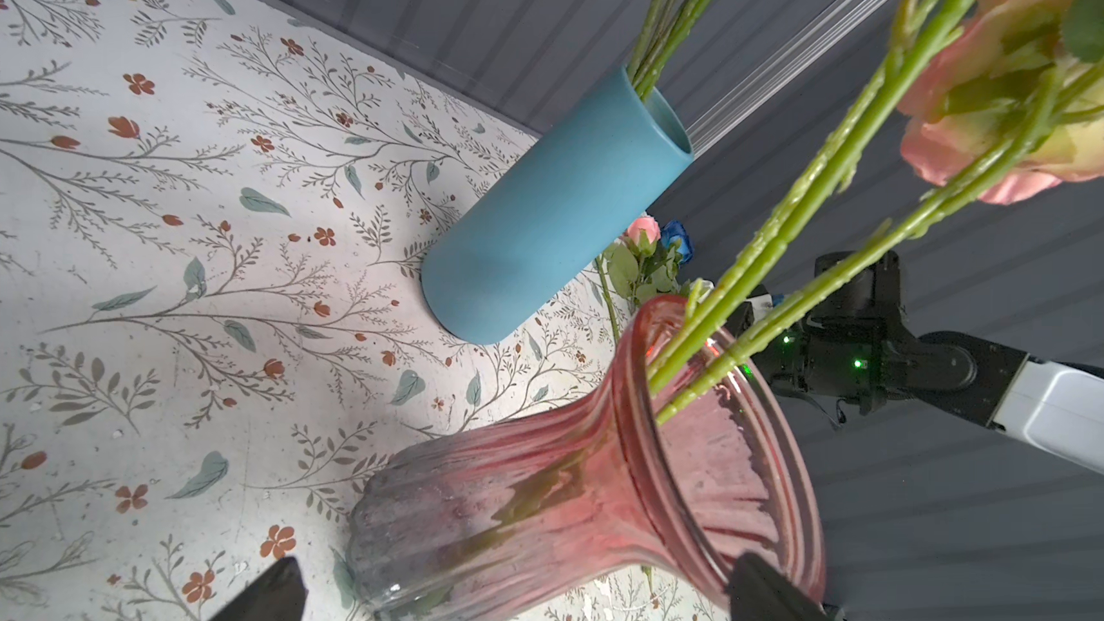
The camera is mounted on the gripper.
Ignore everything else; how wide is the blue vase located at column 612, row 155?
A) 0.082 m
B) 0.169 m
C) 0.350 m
A
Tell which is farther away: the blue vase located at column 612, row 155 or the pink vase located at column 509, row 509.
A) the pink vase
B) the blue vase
B
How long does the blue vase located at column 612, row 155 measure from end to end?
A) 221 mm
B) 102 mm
A
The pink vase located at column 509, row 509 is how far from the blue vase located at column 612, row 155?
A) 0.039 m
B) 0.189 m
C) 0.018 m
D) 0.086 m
B
